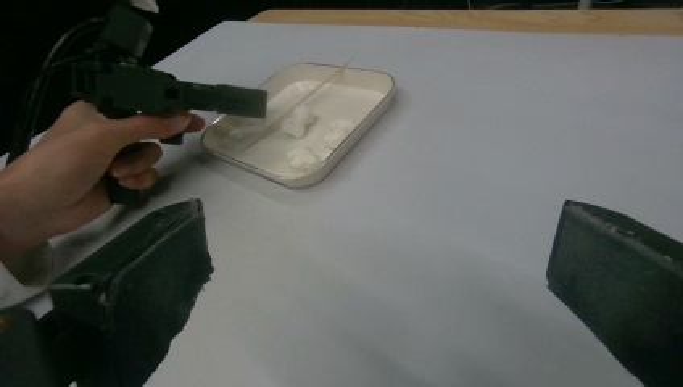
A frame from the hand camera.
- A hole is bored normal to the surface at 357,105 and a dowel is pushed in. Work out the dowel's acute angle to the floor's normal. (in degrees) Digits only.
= 1
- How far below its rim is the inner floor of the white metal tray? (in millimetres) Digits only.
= 16
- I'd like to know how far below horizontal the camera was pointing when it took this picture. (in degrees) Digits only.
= 45
